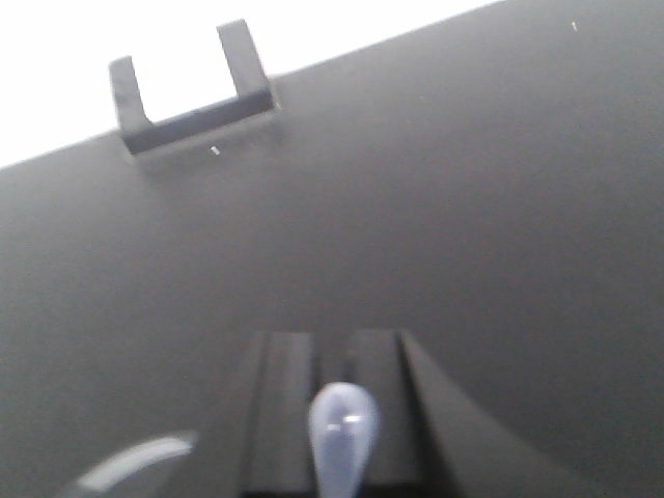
- In terms of distance from the camera, does the spot at pixel (42, 347) exceed the spot at pixel (254, 209)? True or false?
- false
- Measure the spot at pixel (42, 347) to the spot at pixel (257, 297), straight line. Tell me briefly.
- About 14.4 cm apart.
- Please determine how far apart the spot at pixel (305, 254) and the spot at pixel (254, 209) are. Tell me briefly.
- approx 7.6 cm
- I need to know which is nearer the camera, the spot at pixel (411, 218) or the spot at pixel (7, 87). Answer in a sentence.
- Pretty sure it's the spot at pixel (411, 218).
- How far into the scene is the spot at pixel (257, 297), counting from the camera? Answer in a sentence.
- The camera is 31.2 cm from the spot at pixel (257, 297).
